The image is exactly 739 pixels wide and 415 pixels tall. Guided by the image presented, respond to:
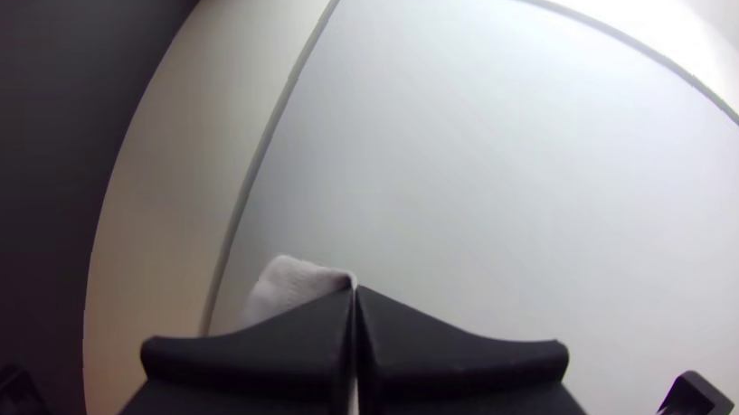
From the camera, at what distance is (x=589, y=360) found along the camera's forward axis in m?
0.40

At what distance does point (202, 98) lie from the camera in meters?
0.68

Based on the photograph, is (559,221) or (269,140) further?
(269,140)

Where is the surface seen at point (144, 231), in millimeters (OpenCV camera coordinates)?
(-583, 59, 656)

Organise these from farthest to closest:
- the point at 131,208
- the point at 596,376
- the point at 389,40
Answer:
the point at 131,208 > the point at 389,40 > the point at 596,376

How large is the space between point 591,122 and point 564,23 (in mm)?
258

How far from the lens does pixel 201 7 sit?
0.78 metres

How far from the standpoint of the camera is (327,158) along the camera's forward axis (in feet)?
1.86

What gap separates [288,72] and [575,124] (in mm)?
599

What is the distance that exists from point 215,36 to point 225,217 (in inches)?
21.65

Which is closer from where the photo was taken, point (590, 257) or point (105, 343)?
point (590, 257)

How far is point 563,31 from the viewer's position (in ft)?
1.68

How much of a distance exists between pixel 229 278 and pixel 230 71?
498 millimetres

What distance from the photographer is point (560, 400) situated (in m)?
0.04

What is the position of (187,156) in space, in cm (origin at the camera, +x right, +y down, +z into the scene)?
(-43.6, -12.5, 65.5)

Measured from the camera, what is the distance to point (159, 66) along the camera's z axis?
2.533ft

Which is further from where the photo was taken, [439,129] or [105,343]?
[105,343]

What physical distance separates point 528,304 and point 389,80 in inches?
18.70

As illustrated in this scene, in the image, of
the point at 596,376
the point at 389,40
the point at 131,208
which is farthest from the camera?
the point at 131,208

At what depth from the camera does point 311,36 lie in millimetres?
634

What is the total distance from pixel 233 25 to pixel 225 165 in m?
0.44

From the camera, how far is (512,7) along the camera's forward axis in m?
0.55

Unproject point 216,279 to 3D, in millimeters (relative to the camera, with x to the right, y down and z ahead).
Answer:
(-315, 150, 578)
